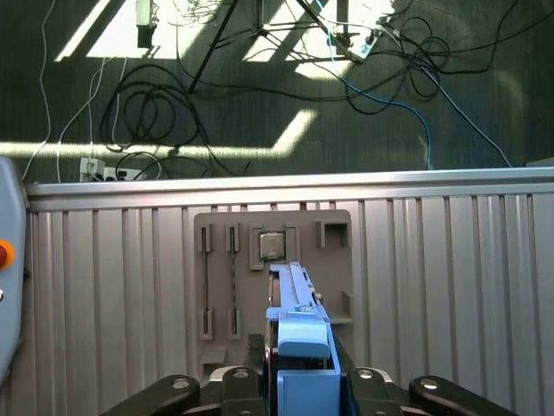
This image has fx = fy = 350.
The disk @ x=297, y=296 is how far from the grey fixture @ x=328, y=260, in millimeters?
Roughly 311 millimeters
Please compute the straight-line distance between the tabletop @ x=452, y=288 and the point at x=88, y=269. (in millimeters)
Roughly 495 millimeters
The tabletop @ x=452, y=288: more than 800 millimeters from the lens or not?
No
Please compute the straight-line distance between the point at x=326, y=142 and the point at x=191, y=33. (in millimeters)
Roughly 654 millimeters
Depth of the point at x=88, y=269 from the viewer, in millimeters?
Roughly 465 millimeters
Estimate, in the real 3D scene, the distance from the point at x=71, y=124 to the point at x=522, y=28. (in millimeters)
Roughly 1771 millimeters
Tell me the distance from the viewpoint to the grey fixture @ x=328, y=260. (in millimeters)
Roughly 467 millimeters
